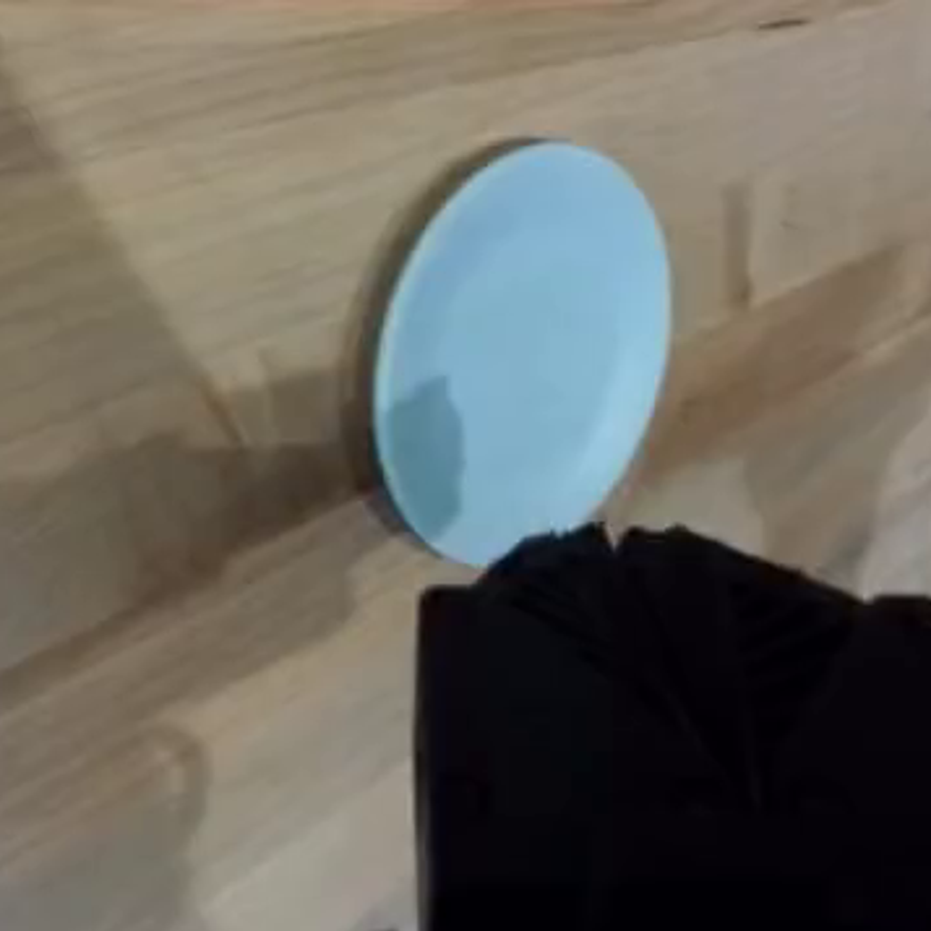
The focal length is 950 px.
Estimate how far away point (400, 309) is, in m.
0.22
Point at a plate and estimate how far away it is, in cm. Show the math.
Location: (522, 348)
Edges: (469, 564), (573, 146)
Span in pixels = sqrt((573 - 469)^2 + (564 - 146)^2) = 431 px
Actual span ≈ 11.3 cm
Depth = focal length * actual span / span in pixels = 950 * 11.3 / 431 = 24.9 cm
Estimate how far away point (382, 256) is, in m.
0.22
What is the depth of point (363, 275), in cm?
22.1
